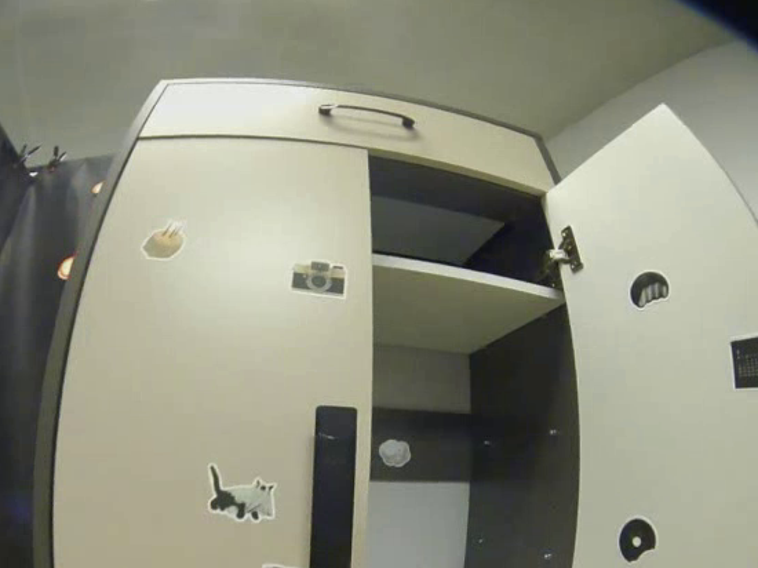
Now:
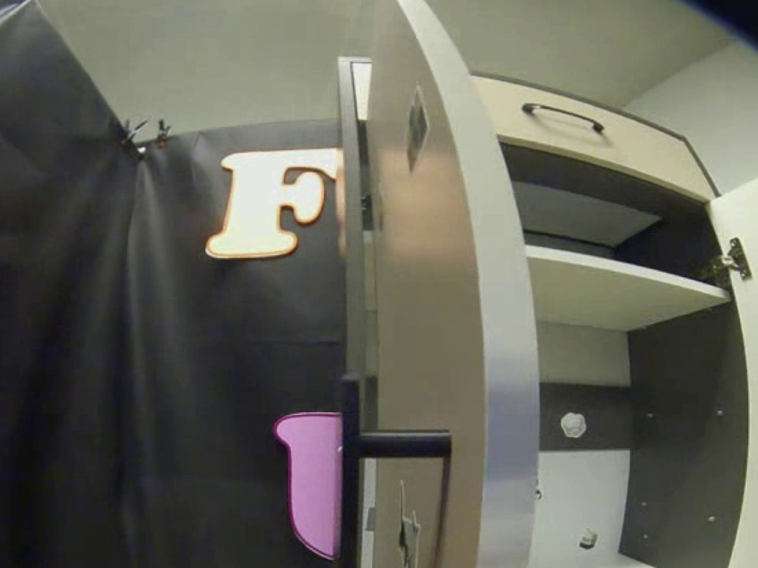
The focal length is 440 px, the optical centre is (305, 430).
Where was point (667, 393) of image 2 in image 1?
[503, 416]
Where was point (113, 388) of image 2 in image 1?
out of view
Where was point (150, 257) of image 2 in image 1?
[16, 275]
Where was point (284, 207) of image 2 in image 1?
hidden
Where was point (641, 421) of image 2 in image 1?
[479, 449]
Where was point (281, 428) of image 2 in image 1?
hidden
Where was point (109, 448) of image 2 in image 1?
out of view
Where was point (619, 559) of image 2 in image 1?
out of view
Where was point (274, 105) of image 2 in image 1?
hidden
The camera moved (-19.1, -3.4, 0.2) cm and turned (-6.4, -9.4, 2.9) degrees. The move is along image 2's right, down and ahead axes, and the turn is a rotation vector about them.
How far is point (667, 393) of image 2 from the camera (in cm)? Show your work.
Match in image 1: (503, 416)
Lens distortion: too large to triangulate
Depth by eye ≈ 50.4 cm
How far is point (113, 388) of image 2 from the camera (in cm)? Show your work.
Match in image 1: out of view, so can't triangulate
Depth by eye ≈ 74.7 cm
